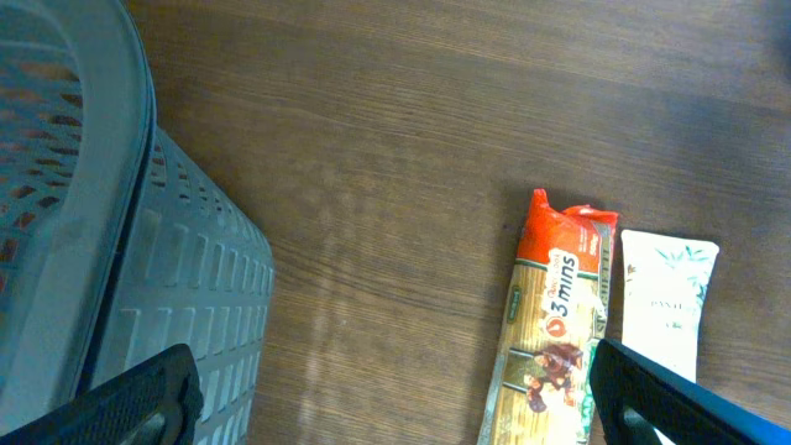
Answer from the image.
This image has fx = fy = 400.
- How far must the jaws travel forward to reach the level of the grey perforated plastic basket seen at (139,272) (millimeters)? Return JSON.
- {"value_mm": 55}
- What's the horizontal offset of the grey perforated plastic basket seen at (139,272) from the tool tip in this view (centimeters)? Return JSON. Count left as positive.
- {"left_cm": 9.6}
